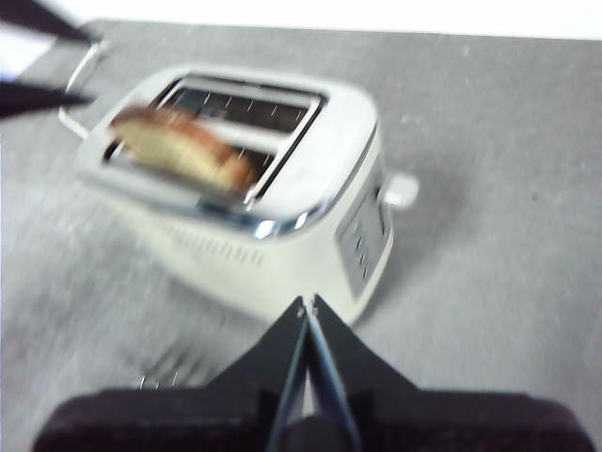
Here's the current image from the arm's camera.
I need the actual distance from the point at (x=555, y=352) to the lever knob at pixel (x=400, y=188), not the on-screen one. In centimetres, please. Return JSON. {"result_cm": 19.2}
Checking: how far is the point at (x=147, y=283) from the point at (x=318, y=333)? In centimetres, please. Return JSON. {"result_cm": 43.0}
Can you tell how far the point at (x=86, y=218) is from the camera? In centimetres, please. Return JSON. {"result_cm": 58.0}
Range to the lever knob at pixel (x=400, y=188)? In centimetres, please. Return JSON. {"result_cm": 31.9}
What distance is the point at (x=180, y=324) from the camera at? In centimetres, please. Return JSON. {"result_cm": 44.8}
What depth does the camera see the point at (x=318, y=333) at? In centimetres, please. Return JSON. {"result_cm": 10.5}
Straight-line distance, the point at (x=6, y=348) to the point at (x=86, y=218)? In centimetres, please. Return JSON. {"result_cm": 18.4}
